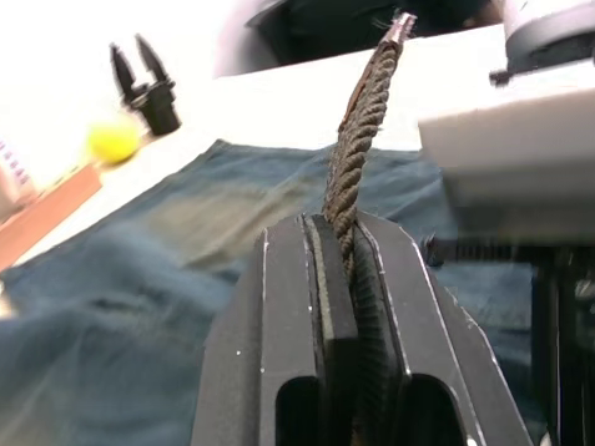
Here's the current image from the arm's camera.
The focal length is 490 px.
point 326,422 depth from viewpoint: 0.060 meters
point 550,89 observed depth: 0.097 meters
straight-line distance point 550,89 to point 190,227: 0.354 meters
